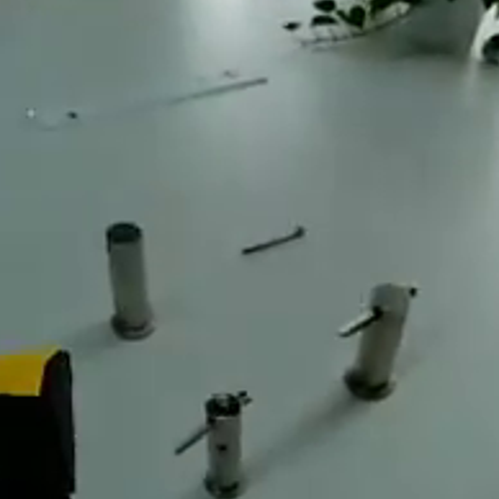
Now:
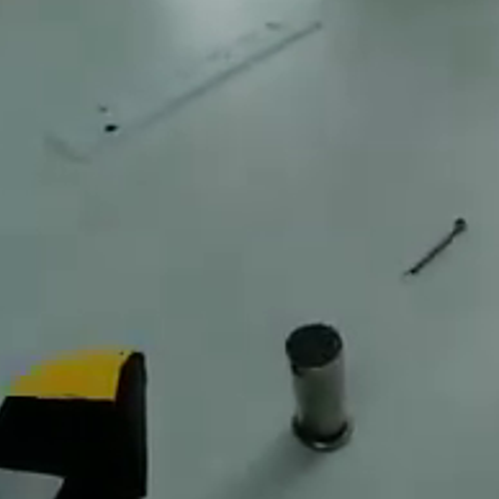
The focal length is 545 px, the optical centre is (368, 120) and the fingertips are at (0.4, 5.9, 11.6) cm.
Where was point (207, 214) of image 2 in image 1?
[119, 187]
